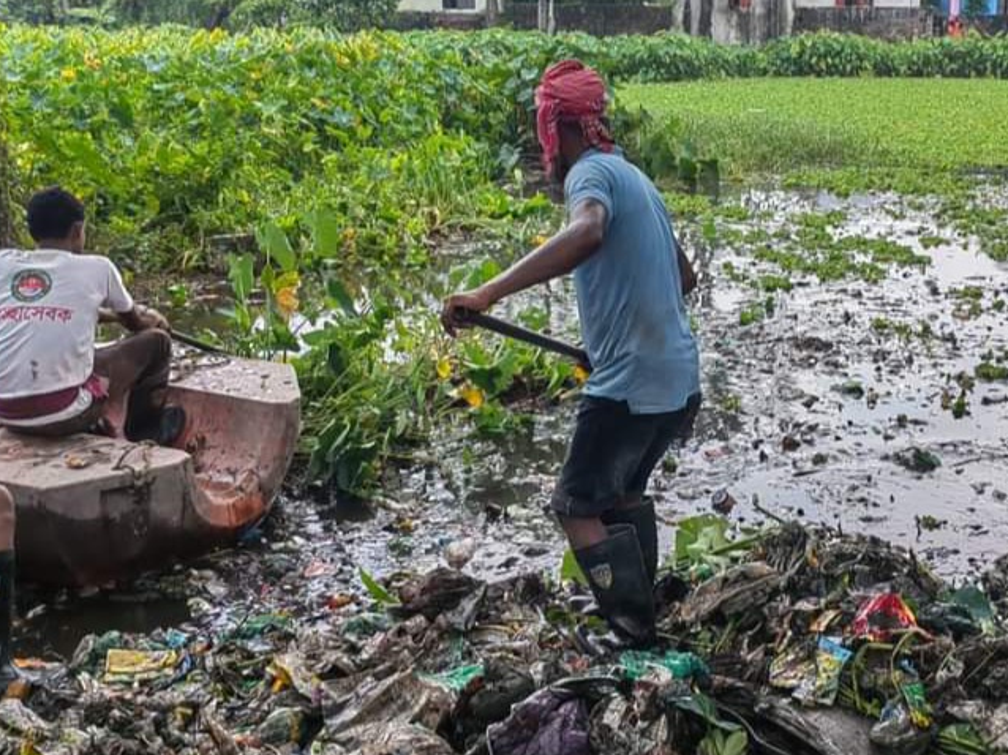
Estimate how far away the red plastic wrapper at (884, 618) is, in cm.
401.6
